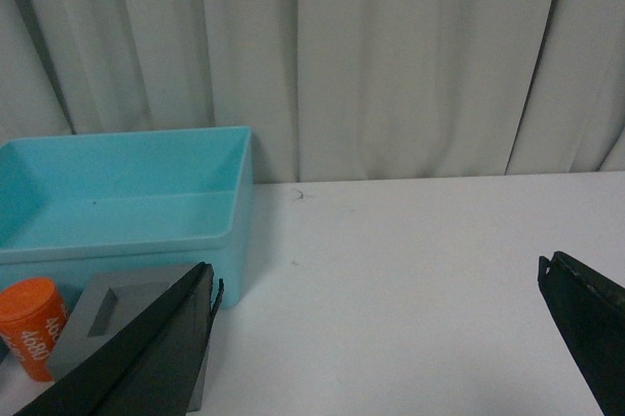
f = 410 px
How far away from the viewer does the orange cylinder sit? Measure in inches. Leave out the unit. 12.6
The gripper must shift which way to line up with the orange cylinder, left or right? left
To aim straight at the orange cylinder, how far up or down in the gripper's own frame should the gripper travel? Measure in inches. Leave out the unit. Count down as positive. 7.2
